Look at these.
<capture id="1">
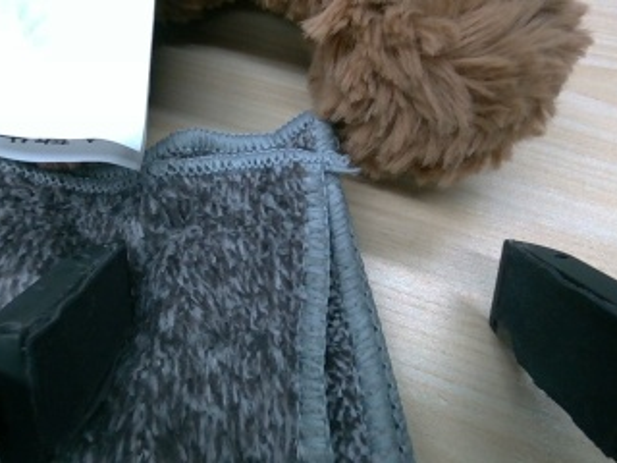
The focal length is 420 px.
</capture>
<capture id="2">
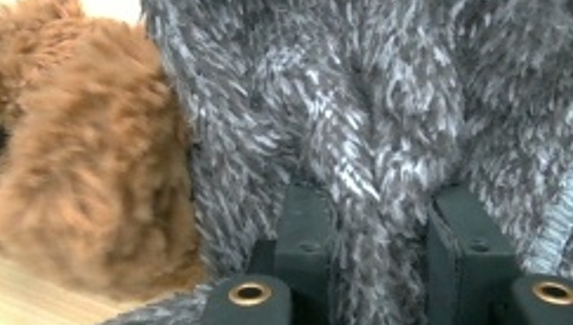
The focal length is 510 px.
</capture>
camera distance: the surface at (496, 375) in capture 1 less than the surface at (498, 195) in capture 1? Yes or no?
Yes.
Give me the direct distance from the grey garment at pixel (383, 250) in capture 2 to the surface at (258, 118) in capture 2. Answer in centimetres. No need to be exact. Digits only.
3
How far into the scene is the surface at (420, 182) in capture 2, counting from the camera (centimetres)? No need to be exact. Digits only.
9
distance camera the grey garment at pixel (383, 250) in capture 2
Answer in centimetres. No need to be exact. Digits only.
9
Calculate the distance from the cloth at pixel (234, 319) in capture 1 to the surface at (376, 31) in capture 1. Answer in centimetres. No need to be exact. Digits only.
7
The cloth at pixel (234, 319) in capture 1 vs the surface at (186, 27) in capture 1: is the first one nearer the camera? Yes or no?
Yes.
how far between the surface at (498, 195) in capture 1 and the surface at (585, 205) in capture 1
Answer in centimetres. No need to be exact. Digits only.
2
